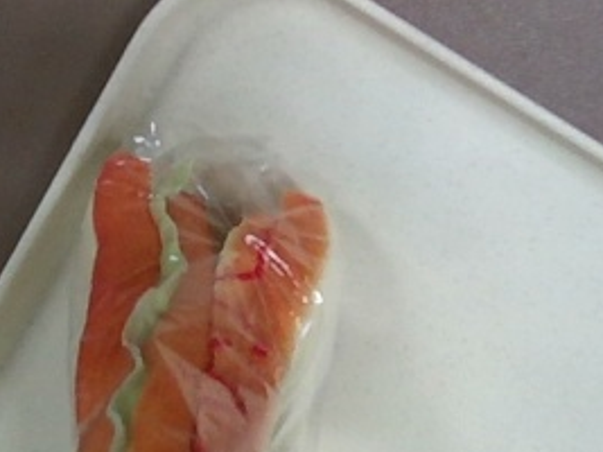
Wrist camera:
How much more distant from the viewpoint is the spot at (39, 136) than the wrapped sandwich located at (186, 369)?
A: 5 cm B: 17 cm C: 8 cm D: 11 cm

C

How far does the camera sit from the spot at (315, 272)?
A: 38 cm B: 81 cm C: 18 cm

C

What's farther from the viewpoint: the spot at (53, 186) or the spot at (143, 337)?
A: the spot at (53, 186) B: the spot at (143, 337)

A

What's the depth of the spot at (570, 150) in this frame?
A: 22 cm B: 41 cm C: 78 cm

A

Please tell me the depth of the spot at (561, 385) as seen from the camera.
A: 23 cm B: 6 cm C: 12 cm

A

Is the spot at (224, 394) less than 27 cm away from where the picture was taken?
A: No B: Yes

B

